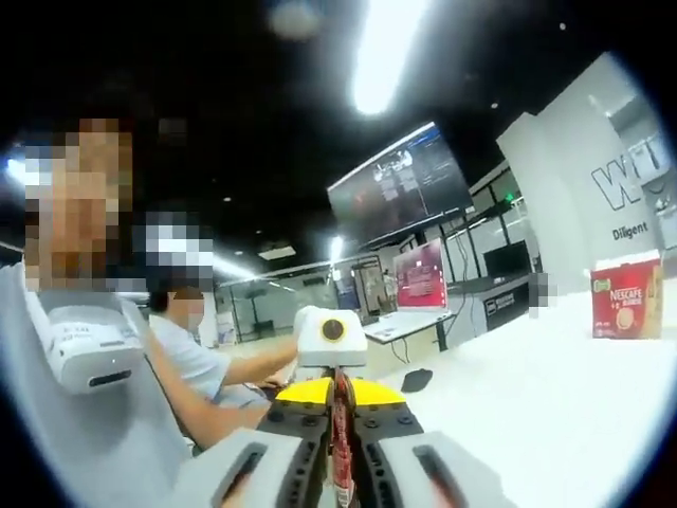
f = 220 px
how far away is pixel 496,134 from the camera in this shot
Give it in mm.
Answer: Looks like 2009 mm.
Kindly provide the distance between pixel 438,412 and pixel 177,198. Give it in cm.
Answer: 333.9 cm
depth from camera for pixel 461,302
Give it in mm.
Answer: I'd say 2166 mm.
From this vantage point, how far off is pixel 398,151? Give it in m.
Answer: Roughly 0.725 m.
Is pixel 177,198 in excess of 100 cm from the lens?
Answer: yes
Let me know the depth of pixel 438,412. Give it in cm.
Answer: 33.2 cm.
